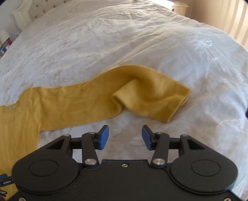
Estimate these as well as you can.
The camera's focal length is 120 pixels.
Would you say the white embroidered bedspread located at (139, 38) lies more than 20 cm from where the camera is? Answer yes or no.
Yes.

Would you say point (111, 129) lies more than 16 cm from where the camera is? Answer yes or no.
Yes.

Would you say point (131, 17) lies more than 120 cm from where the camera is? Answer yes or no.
No.

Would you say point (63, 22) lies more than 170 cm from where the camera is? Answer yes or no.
No.

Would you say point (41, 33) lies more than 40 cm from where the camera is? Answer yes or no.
Yes.

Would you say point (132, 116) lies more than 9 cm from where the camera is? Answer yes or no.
Yes.

